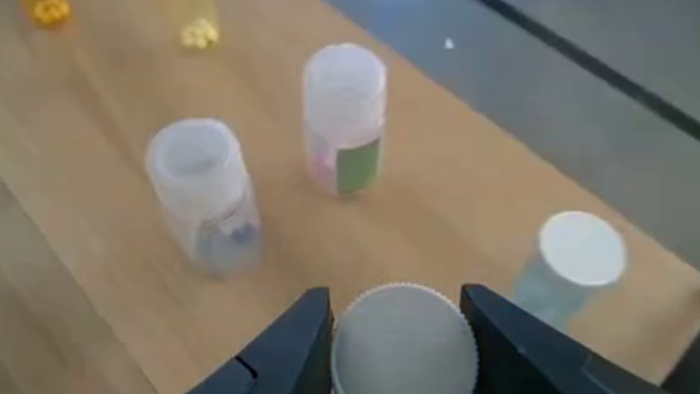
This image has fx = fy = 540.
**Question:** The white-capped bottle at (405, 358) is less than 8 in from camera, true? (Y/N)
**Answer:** Y

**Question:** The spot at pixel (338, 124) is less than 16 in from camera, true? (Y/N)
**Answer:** Y

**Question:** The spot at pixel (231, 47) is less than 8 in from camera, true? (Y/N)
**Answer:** N

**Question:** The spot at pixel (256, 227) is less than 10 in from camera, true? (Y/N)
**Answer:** Y

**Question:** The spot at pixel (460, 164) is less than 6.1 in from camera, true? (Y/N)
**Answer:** N

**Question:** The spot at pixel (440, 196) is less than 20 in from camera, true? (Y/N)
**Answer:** Y

